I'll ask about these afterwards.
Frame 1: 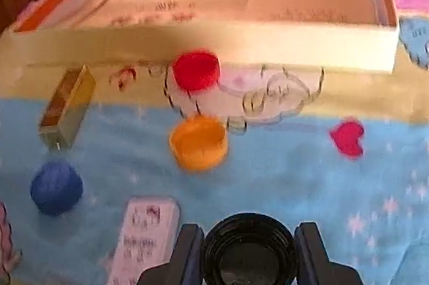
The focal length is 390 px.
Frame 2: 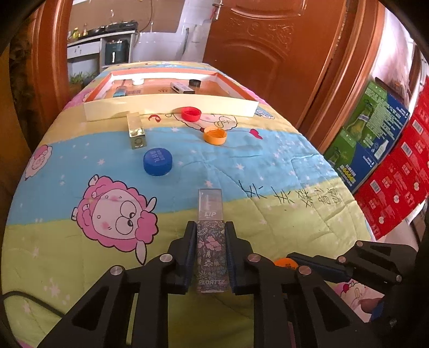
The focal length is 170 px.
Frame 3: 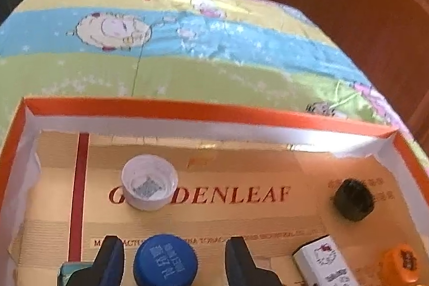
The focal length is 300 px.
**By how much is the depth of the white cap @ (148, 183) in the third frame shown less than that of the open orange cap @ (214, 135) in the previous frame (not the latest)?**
4.7 cm

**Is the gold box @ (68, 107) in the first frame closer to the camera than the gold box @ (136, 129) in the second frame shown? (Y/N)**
N

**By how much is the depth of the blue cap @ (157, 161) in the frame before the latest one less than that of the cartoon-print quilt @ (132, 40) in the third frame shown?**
14.3 cm

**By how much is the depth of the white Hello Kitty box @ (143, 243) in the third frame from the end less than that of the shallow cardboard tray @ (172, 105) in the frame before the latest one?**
6.9 cm

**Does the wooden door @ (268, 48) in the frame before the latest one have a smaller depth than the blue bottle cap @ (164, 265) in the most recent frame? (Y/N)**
N

